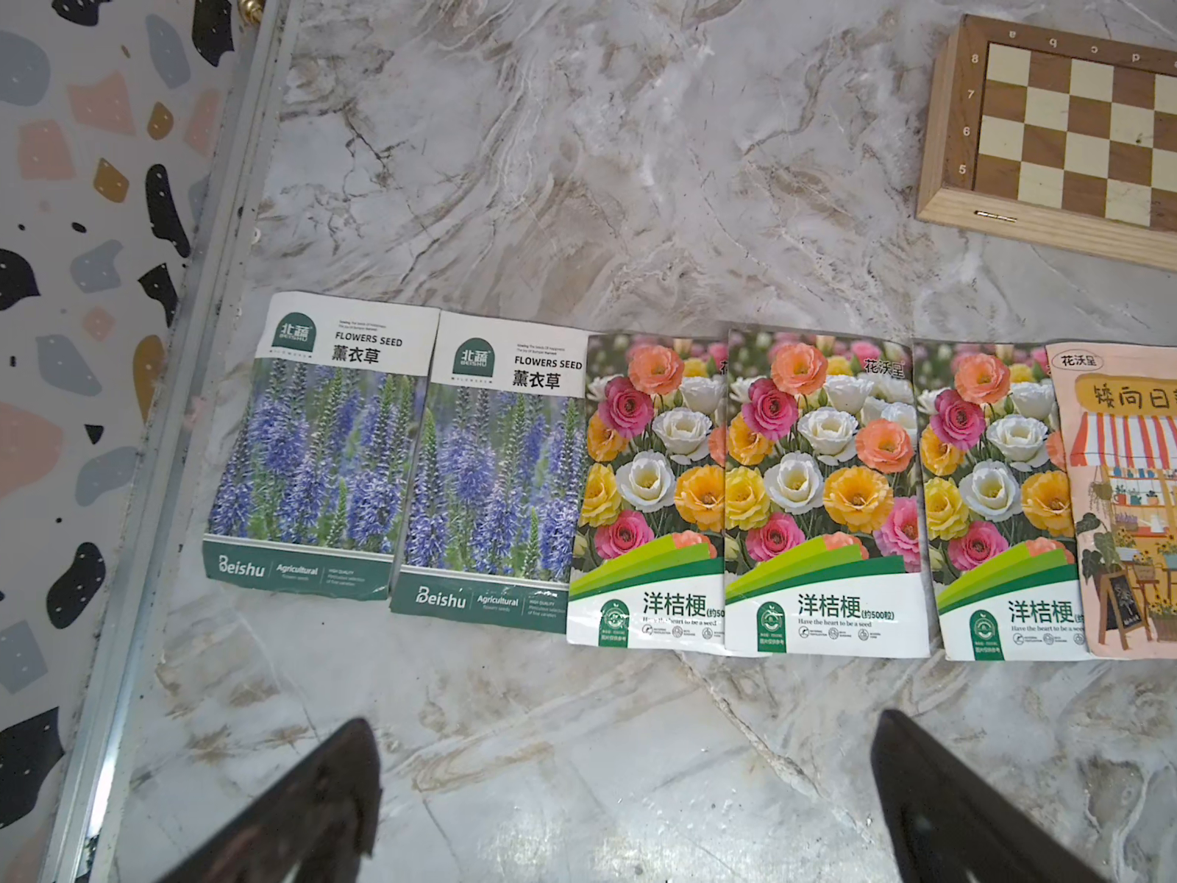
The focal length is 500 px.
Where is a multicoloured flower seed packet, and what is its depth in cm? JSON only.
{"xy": [1001, 544], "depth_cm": 28.4}
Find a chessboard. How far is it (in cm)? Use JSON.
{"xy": [1144, 154], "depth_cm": 29.9}
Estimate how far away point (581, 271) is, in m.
0.32
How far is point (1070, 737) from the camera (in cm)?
26.6
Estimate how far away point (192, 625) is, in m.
0.28
